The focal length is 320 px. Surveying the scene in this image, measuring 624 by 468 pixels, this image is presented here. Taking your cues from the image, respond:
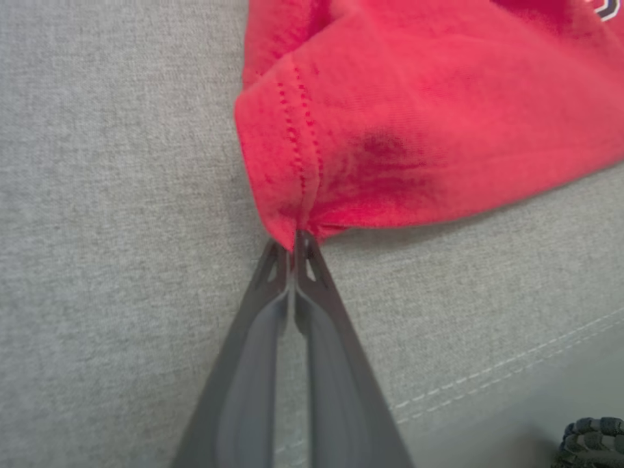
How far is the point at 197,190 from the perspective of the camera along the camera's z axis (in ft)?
0.33

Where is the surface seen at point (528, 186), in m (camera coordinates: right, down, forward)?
(0.087, -0.019, 0.134)

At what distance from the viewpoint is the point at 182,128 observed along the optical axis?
107 mm

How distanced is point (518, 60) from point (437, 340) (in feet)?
0.36

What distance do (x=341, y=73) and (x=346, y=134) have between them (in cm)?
1.9

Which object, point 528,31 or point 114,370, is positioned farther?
point 528,31

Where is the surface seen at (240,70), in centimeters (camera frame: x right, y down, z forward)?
(-2.9, -6.6, 12.3)

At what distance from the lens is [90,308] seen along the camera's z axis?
3.28 inches

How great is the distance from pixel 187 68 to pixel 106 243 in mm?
74

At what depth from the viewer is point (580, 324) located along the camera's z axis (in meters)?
0.14

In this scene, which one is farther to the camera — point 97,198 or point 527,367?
point 527,367

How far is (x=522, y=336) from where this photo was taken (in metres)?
0.13

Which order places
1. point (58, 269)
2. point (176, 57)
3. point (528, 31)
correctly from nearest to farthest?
1. point (58, 269)
2. point (176, 57)
3. point (528, 31)

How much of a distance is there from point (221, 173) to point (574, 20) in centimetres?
18.4

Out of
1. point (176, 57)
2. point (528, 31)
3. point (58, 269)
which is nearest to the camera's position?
point (58, 269)

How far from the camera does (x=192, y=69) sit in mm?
116

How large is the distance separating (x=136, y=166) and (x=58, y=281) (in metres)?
0.04

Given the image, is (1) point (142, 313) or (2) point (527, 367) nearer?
(1) point (142, 313)

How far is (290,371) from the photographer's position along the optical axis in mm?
99

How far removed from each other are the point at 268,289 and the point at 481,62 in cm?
11.5

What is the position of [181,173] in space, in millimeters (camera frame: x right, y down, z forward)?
(-44, -20, 101)

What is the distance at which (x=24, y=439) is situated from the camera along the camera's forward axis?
0.07 metres

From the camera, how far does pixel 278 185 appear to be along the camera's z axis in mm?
88
